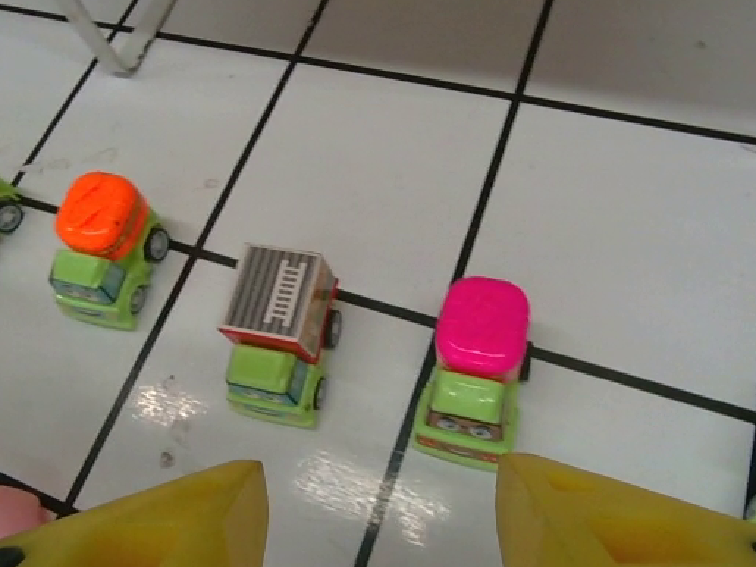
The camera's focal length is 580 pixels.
Which direction, left or right, is a sideways-moving arm going if it passes over the grey-topped truck located at (281, 335) before the magenta truck located at (477, 373)? -> right
If the wrist camera were aimed at the grey-topped truck located at (281, 335), which way should it pan to aim at the magenta truck located at (477, 373), left or right? -> right
